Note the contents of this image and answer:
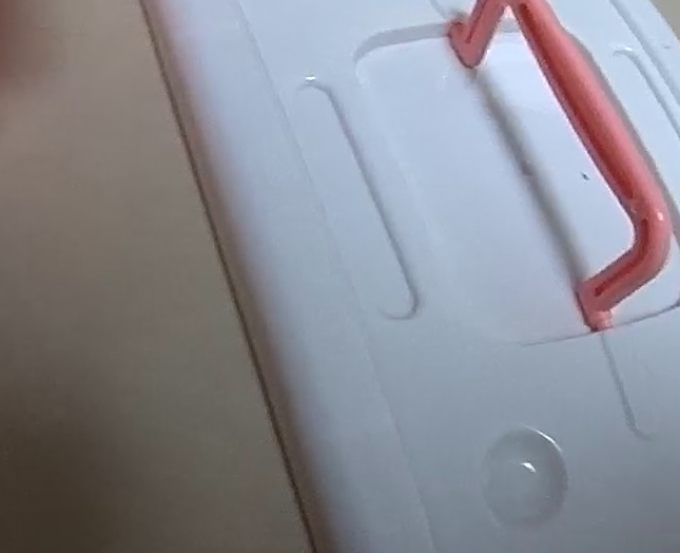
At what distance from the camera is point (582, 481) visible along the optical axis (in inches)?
7.80

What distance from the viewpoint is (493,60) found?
0.857 ft

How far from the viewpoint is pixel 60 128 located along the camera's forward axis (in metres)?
0.23

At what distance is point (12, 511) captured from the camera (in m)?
0.18

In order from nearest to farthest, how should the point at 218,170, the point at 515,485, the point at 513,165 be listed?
the point at 515,485
the point at 218,170
the point at 513,165

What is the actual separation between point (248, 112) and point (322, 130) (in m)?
0.02

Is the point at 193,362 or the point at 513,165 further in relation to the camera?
the point at 513,165

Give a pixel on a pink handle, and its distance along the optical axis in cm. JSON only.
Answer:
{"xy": [583, 130], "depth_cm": 20.9}

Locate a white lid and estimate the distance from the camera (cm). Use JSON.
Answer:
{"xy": [496, 236], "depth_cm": 22.9}

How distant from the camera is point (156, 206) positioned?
22.9 cm

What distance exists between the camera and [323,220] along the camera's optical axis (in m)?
0.22

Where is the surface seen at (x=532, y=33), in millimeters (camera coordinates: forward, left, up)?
(219, -59, 71)

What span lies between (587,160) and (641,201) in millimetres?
58

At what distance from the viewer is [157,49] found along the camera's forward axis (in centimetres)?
25.0

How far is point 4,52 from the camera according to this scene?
0.25 metres

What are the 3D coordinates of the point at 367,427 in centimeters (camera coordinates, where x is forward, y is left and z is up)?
(19.2, -0.7, -3.7)

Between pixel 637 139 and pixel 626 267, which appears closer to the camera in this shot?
pixel 626 267

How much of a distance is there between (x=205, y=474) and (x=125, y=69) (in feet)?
0.45

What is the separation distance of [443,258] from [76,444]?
0.369 ft
